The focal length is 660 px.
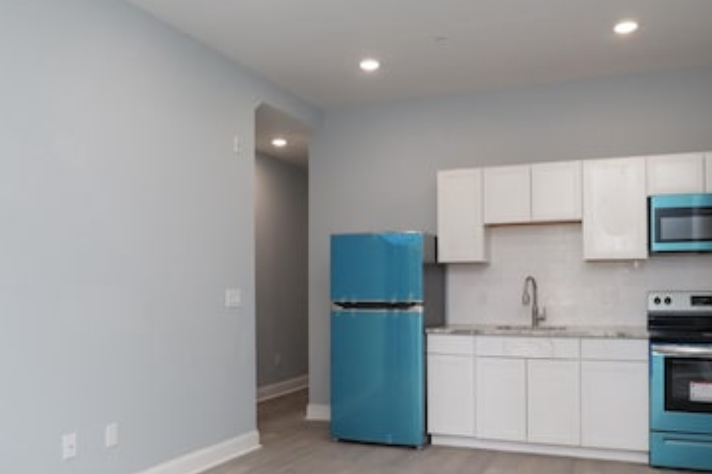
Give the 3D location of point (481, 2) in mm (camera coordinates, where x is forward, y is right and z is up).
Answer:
(3889, 716, 1327)

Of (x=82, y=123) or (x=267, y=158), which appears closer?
(x=82, y=123)

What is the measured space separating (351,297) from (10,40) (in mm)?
2858

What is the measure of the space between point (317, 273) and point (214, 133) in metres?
1.90

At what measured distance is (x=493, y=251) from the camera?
5.40 meters

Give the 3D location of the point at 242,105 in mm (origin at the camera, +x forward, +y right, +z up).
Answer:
(4925, -829, 947)

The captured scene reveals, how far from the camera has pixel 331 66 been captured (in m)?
4.95

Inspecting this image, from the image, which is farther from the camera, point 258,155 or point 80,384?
point 258,155

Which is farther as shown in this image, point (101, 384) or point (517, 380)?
point (517, 380)

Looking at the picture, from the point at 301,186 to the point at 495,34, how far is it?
4.13m

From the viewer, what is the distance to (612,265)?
5024 mm

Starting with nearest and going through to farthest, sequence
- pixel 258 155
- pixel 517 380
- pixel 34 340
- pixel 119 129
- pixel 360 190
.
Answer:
pixel 34 340 → pixel 119 129 → pixel 517 380 → pixel 360 190 → pixel 258 155

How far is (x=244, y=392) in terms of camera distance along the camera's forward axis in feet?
15.6

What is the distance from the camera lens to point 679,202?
14.8 feet

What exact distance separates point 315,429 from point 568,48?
353 cm

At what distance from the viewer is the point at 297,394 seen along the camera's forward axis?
7.40 metres

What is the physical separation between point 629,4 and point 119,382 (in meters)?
3.59

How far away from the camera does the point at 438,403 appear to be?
4.92 meters

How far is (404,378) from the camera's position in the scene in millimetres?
4898

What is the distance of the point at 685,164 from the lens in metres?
4.58

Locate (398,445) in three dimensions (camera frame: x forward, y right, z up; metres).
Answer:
(4.95, 0.32, -1.59)

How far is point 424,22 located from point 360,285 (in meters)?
1.95

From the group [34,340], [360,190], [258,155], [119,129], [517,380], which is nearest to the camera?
[34,340]
